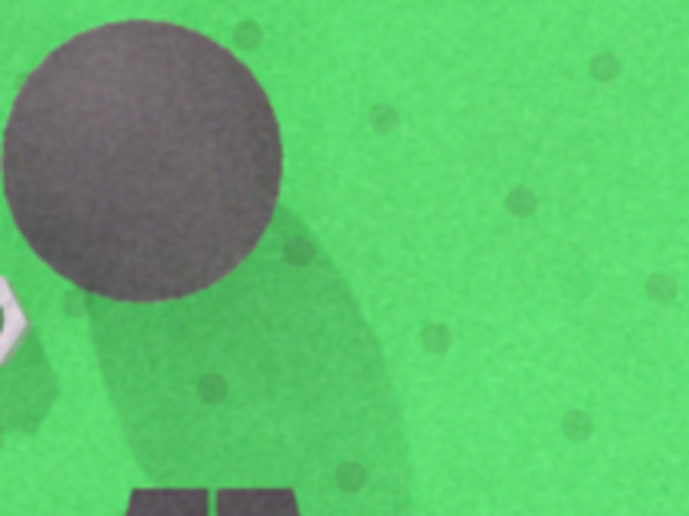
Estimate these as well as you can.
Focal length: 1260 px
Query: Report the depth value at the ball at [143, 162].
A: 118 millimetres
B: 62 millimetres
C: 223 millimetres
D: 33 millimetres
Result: C: 223 millimetres
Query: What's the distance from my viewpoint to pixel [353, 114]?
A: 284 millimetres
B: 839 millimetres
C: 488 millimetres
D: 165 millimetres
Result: A: 284 millimetres
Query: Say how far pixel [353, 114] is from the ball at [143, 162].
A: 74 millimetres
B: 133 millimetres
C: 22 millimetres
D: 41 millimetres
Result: A: 74 millimetres
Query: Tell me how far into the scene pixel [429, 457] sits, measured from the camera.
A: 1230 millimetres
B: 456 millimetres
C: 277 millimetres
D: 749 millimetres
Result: C: 277 millimetres
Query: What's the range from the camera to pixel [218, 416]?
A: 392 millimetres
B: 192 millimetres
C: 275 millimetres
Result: C: 275 millimetres
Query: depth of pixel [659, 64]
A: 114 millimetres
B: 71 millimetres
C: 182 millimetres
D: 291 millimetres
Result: D: 291 millimetres
